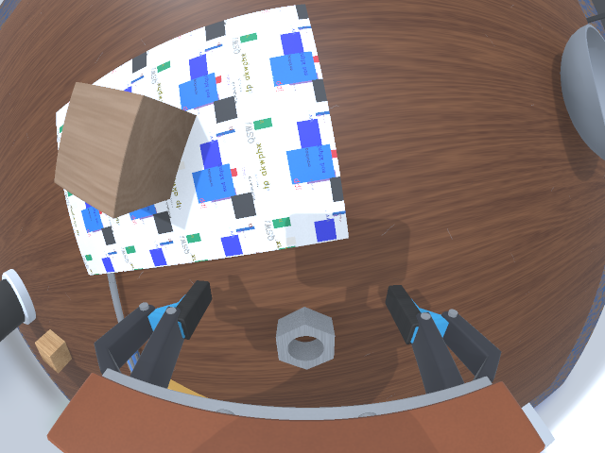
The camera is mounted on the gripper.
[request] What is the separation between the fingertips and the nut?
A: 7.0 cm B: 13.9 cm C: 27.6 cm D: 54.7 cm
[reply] A
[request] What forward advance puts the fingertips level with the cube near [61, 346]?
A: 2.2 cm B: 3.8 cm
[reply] A
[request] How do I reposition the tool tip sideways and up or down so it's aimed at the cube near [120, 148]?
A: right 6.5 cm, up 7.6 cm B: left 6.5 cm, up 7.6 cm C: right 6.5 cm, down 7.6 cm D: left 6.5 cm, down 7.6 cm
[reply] B
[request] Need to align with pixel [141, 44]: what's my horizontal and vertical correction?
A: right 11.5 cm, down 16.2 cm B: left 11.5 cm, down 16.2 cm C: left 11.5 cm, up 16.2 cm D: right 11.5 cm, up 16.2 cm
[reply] C
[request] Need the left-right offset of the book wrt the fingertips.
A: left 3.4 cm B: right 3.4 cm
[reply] A
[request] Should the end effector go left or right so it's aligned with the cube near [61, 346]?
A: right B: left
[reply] B
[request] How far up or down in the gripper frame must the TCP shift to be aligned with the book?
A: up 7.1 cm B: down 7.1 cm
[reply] A
